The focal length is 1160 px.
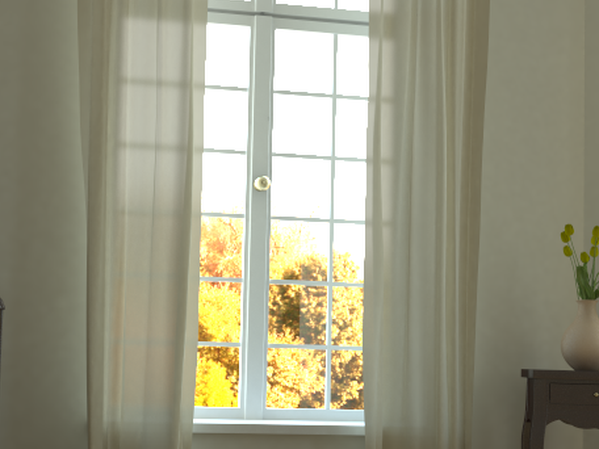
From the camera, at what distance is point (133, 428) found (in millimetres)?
4550

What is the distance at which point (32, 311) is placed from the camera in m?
4.66

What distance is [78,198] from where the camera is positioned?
4.75 metres

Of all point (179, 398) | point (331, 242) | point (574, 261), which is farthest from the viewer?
point (331, 242)

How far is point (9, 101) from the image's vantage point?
472cm

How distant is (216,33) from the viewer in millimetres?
5314

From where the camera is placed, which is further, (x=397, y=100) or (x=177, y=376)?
(x=397, y=100)

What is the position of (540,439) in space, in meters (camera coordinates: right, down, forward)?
(0.97, 0.87, 4.74)

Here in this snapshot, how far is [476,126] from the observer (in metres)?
5.06

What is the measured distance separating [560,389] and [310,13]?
6.66ft

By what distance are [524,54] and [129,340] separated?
222 cm

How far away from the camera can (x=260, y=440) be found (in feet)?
15.9

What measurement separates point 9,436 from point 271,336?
1271 millimetres

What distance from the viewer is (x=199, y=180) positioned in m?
4.72

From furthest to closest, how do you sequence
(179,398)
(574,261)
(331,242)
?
1. (331,242)
2. (574,261)
3. (179,398)

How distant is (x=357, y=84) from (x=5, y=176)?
1.72 m

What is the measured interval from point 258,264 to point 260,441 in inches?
32.3

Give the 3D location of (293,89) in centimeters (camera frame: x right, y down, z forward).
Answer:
(-3, -62, 539)

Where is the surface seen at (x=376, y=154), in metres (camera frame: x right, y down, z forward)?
(0.32, -0.29, 4.93)

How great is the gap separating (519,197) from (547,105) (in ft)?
1.46

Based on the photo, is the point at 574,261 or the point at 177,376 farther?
the point at 574,261

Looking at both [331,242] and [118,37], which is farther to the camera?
[331,242]

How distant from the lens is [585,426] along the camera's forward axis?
476cm
